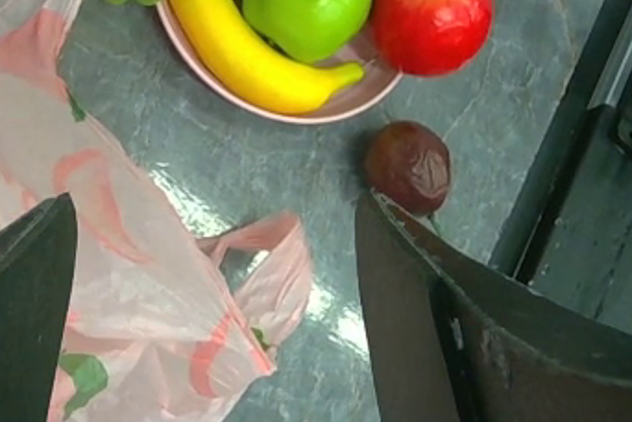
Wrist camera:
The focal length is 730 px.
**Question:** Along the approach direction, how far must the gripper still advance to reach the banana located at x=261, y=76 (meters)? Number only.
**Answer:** 0.225

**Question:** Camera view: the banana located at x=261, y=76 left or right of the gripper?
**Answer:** right

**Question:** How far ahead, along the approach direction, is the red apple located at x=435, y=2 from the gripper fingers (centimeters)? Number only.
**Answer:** 25.2

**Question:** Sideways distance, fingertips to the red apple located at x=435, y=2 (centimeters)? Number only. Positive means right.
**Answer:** 13.1

